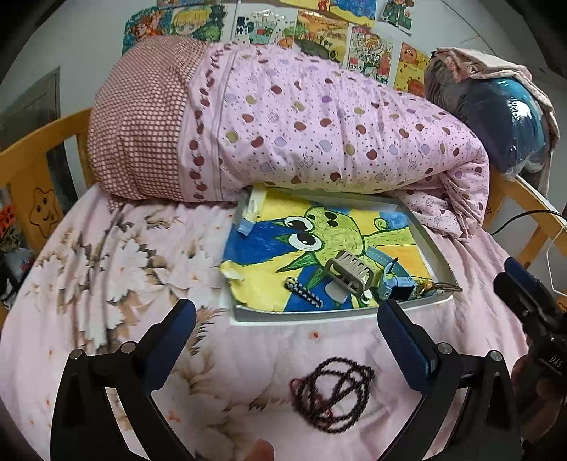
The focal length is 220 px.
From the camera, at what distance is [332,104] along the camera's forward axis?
31.1 centimetres

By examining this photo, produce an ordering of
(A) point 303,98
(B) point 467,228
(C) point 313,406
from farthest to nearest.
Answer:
(B) point 467,228, (A) point 303,98, (C) point 313,406

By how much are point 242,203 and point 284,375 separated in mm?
268

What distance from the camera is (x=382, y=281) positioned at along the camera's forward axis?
265 millimetres

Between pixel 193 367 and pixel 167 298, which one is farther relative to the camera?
pixel 167 298

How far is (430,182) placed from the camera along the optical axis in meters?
0.416

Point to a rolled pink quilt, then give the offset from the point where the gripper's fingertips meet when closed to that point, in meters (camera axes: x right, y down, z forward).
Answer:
(319, 131), offset (0.054, -0.200, 0.173)

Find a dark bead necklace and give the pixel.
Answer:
(333, 394)

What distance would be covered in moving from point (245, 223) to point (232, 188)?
0.230 feet

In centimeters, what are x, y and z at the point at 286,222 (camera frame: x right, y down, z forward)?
(0.3, -2.8, 36.9)

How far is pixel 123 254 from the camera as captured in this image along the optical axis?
263 mm

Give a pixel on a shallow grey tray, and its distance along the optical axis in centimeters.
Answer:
[431,245], 34.0 centimeters

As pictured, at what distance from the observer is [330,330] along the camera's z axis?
0.763ft

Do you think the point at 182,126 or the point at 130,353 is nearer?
the point at 130,353

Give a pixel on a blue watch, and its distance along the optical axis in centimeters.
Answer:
[397, 287], 24.7 centimeters

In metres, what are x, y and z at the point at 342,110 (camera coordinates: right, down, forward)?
(0.097, -0.216, 0.310)

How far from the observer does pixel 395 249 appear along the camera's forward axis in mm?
355

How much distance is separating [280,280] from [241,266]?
0.053 metres

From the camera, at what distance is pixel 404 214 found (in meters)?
0.414

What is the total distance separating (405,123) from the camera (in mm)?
301

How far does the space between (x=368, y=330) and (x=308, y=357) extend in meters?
0.084
